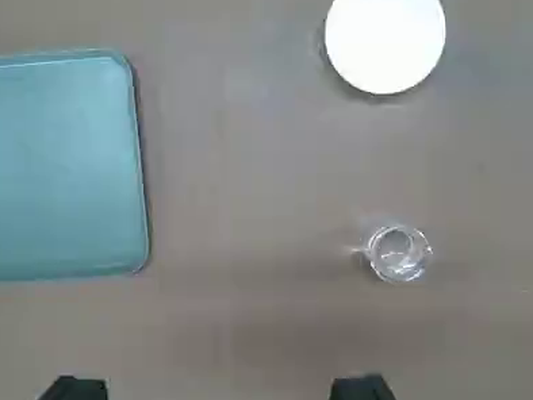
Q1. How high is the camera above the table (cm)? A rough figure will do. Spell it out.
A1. Fifty-nine centimetres

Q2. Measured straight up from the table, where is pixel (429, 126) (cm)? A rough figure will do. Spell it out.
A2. Zero centimetres

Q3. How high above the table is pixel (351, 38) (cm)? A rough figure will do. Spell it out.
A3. Three centimetres

